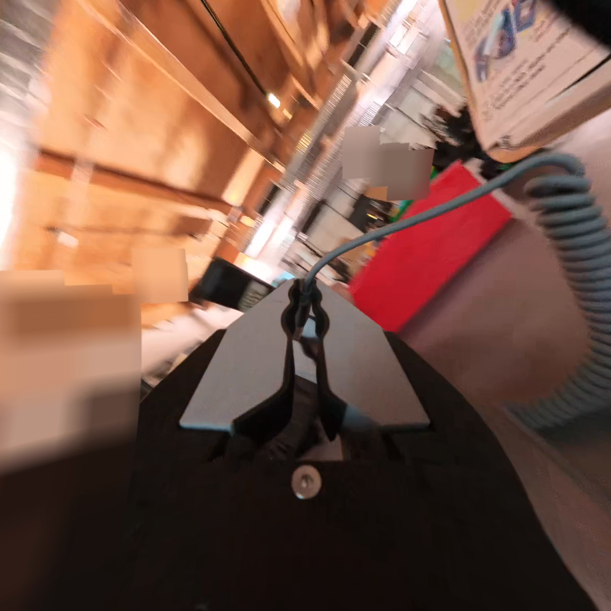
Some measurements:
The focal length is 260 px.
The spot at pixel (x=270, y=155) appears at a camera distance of 4344 mm.
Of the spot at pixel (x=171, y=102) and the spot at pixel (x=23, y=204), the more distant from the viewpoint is the spot at pixel (x=171, y=102).
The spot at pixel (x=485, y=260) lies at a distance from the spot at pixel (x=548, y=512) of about 287 mm.
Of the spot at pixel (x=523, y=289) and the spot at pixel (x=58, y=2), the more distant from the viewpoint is the spot at pixel (x=58, y=2).
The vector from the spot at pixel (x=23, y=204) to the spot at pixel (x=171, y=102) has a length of 1743 mm.
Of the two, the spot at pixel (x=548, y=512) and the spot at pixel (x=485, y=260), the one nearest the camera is the spot at pixel (x=548, y=512).
